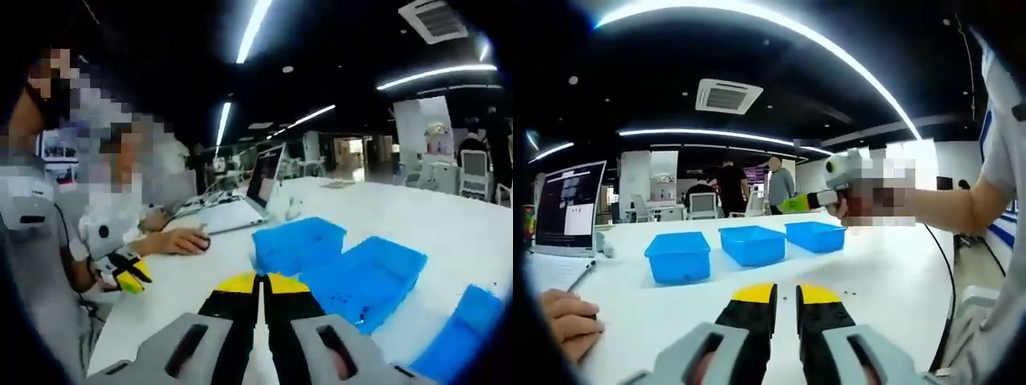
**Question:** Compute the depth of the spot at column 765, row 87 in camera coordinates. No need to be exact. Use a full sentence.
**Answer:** The camera sees the spot at column 765, row 87 at a depth of 2.10 m.

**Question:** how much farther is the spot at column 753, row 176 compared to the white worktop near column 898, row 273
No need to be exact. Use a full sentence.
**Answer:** Seen from the camera, the spot at column 753, row 176 lies further off than the white worktop near column 898, row 273 by about 3.35 m.

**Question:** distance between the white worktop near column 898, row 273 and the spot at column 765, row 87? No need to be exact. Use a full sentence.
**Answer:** The white worktop near column 898, row 273 and the spot at column 765, row 87 sit about 2.75 m from each other.

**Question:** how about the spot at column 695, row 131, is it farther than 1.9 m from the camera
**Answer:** yes

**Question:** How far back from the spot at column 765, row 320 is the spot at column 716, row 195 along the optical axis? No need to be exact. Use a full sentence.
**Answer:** The difference in camera distance, the spot at column 716, row 195 minus the spot at column 765, row 320, is 2.57 m.

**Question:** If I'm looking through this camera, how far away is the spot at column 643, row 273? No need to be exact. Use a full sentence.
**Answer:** The photo places the spot at column 643, row 273 at a depth of 0.23 m.

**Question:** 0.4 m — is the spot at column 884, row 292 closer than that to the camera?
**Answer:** yes

